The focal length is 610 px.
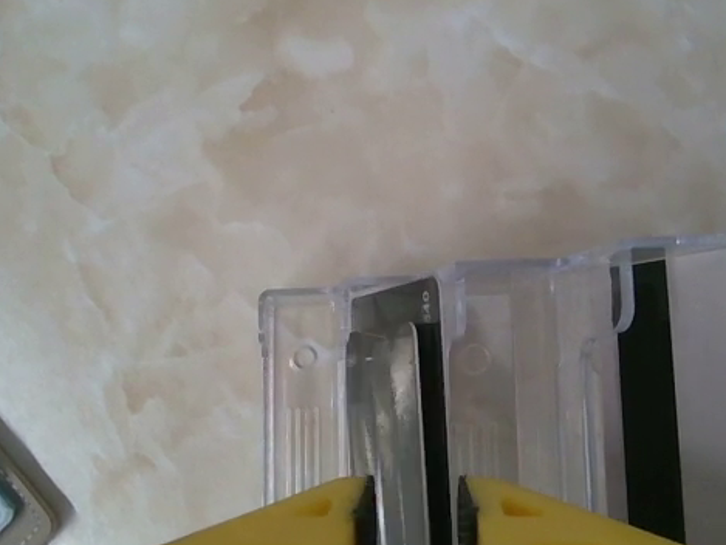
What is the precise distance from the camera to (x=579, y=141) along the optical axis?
0.633ft

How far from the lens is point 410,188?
0.641 ft

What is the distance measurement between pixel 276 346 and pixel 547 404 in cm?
10.1

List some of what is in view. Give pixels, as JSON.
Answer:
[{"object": "clear tray", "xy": [299, 395]}]

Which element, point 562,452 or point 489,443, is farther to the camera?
point 489,443

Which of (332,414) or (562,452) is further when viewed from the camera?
(332,414)

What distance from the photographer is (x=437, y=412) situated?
116 millimetres

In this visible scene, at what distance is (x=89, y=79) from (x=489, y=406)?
16.8cm

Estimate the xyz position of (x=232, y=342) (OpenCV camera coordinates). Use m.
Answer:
(-0.040, 0.022, 0.194)

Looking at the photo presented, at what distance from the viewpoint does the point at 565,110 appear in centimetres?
19.4

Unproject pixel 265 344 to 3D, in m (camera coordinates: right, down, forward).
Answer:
(-0.030, 0.022, 0.193)

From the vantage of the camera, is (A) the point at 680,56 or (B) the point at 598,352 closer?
(B) the point at 598,352

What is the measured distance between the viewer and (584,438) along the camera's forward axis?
109 millimetres

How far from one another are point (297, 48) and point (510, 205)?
0.09 meters

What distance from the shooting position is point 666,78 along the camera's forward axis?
0.633ft

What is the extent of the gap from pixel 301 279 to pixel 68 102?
9.8 cm

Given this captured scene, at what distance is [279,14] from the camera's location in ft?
0.68

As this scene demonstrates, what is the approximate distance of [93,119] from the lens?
8.15 inches
